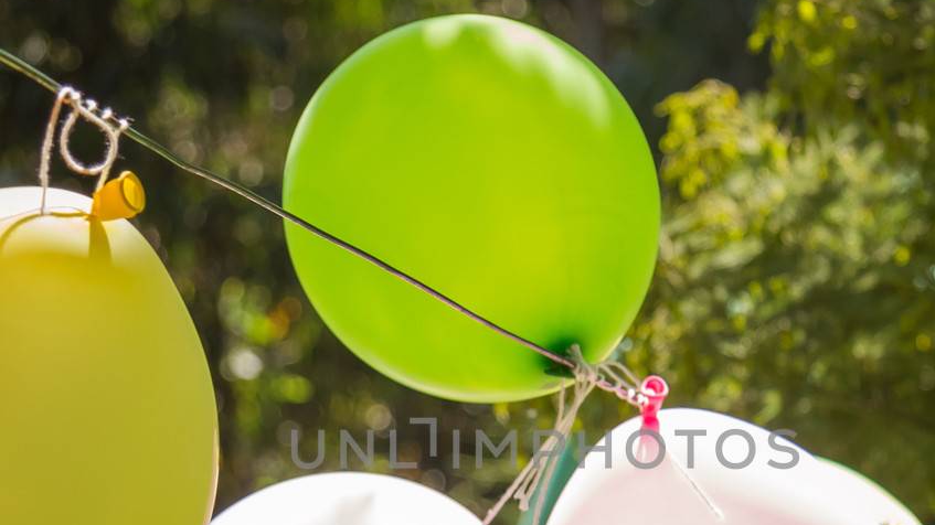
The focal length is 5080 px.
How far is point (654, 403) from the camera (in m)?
3.268
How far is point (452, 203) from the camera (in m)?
3.201
